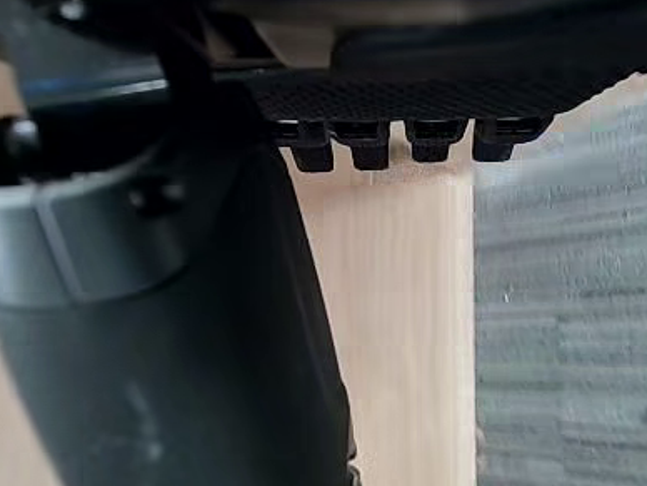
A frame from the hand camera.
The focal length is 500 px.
(1) Say which is more distant from the camera: the spot at pixel <509, 106> or the spot at pixel <559, 236>.
Solution: the spot at pixel <559, 236>
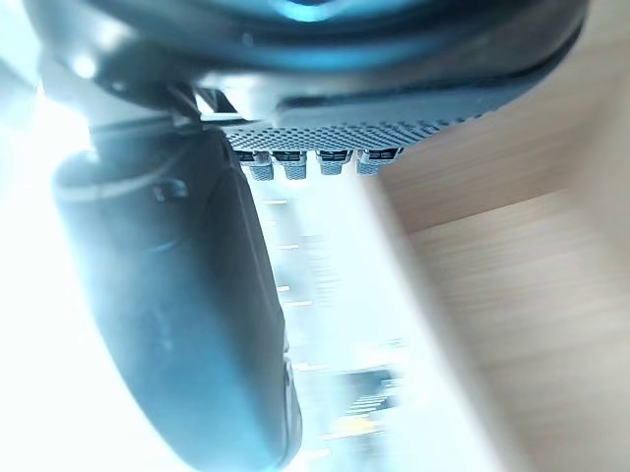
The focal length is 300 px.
(2) Say which is more distant from the camera: the spot at pixel <489, 17> or the spot at pixel <389, 159>.
Solution: the spot at pixel <389, 159>
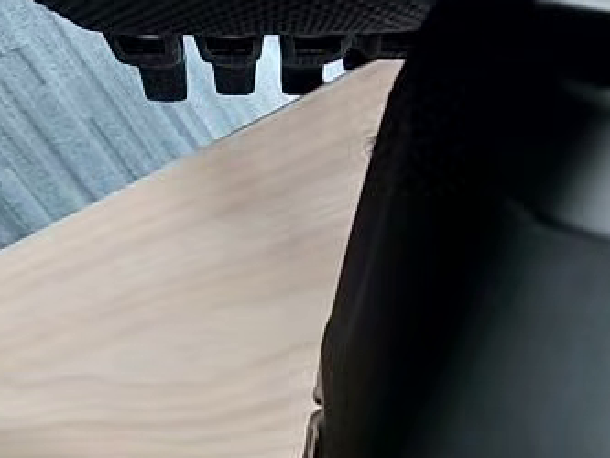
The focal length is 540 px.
(3) Say which is more distant from the camera: the spot at pixel <242, 264> or the spot at pixel <88, 398>.
Solution: the spot at pixel <88, 398>
